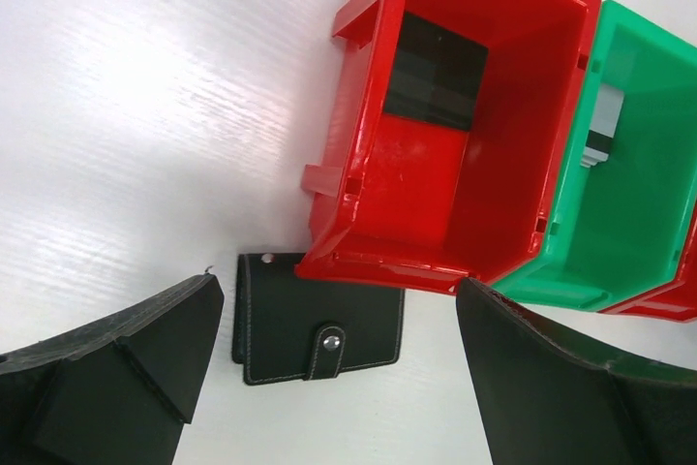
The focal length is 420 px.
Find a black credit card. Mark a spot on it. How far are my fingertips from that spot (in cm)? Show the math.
Where the fingertips would meet: pixel (337, 284), depth ~ 14.9 cm
Black credit card: pixel (433, 73), depth ~ 26.4 cm
Forward = object depth - fingertip depth = 26.4 - 14.9 = 11.5 cm
Right of the fingertips ~ 5.7 cm
Down from the fingertips ~ -12.0 cm
Total distance = sqrt(forward**2 + right**2 + down**2) = sqrt(11.5**2 + 5.7**2 + (-12.0)**2) = 17.6 cm
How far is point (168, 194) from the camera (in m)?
0.231
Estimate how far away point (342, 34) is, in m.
0.237
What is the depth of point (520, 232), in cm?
23.0
